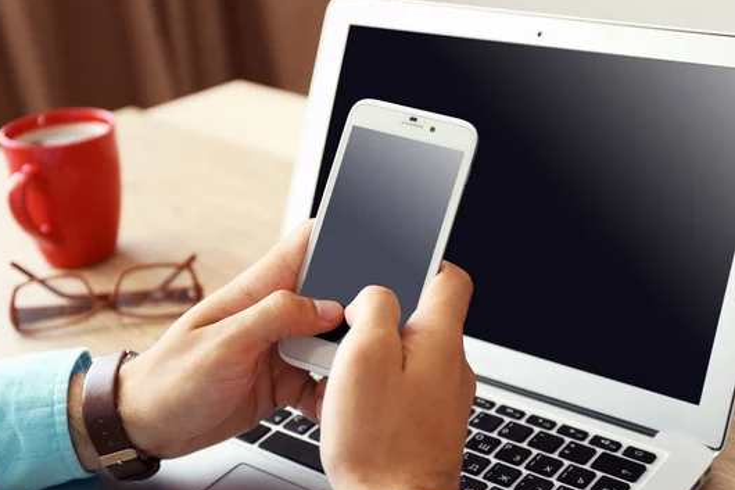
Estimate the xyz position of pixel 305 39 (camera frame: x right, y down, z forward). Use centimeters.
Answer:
(-17, -56, 252)

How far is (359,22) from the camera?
0.83 m

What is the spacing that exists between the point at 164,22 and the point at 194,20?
11 centimetres

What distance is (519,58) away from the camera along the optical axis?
2.44ft

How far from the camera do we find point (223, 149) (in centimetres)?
125

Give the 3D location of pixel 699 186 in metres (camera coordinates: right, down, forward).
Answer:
(0.24, -0.04, 0.66)

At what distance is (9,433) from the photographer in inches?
25.1

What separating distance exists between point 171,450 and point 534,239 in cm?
32

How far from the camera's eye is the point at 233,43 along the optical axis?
267cm

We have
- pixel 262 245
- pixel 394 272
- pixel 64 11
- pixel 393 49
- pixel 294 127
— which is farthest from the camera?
pixel 64 11

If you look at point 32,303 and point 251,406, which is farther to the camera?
point 32,303

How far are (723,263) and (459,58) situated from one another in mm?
268

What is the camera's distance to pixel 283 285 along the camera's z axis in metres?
0.65

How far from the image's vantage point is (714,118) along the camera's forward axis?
2.17 ft

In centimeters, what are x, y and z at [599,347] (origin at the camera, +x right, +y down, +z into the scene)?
(17, 8, 69)

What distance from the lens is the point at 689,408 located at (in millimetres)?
655

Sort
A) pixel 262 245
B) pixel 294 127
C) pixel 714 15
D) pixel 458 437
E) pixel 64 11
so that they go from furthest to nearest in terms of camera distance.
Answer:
pixel 64 11 > pixel 714 15 > pixel 294 127 > pixel 262 245 > pixel 458 437

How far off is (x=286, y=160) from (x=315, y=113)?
0.37 m

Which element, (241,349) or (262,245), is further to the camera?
(262,245)

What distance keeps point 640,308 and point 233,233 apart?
19.9 inches

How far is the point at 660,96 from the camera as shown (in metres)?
0.68

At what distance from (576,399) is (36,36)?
5.90ft

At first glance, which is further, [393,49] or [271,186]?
[271,186]
